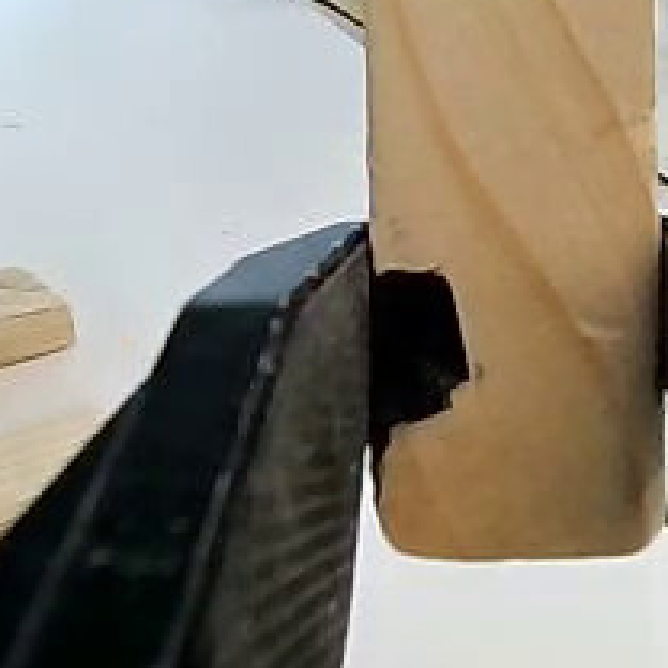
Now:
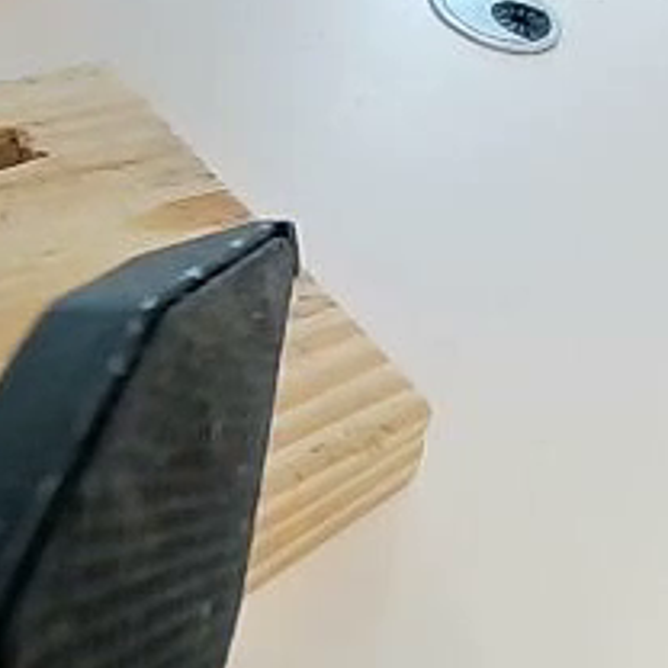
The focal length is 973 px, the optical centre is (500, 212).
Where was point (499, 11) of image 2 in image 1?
hidden
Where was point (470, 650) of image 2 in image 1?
out of view
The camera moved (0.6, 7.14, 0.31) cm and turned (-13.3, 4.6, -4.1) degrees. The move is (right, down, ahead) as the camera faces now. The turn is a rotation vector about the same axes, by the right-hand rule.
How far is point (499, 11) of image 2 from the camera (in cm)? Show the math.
Same point in image 1: hidden, so can't triangulate
Depth ≈ 41.4 cm
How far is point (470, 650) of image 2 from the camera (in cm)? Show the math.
Same point in image 1: out of view, so can't triangulate
Depth ≈ 20.1 cm
